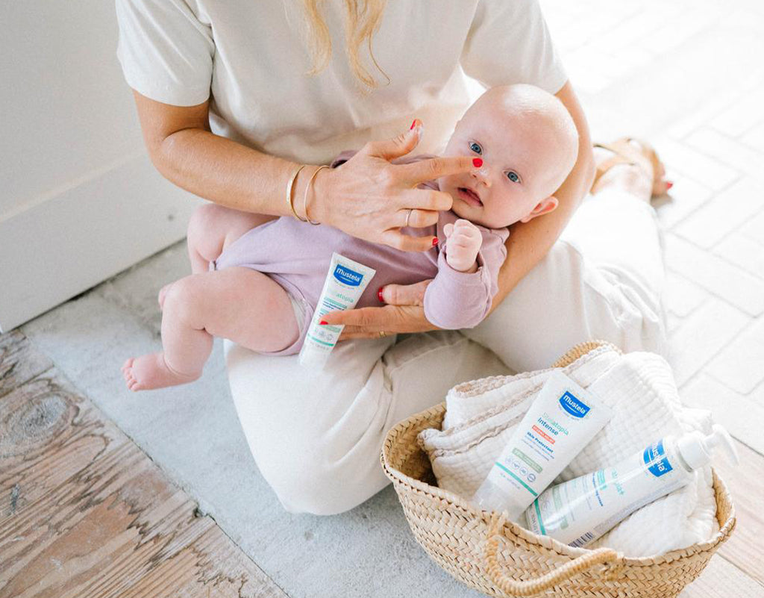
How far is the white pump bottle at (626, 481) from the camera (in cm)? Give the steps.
Endpoints: (535, 533), (727, 436)
Physical size: about 27.8 cm
Size in pixels = sqrt((727 - 535)^2 + (533 - 436)^2) = 215 px
Focal length: about 790 px
Depth = focal length * physical size / size in pixels = 790 * 27.8 / 215 = 102.1 cm
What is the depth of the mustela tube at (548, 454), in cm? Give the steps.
Endpoints: (583, 388), (503, 513)
Physical size: about 20.3 cm
Size in pixels = sqrt((583 - 503)^2 + (513 - 388)^2) = 148 px
Depth = focal length * physical size / size in pixels = 790 * 20.3 / 148 = 108.4 cm
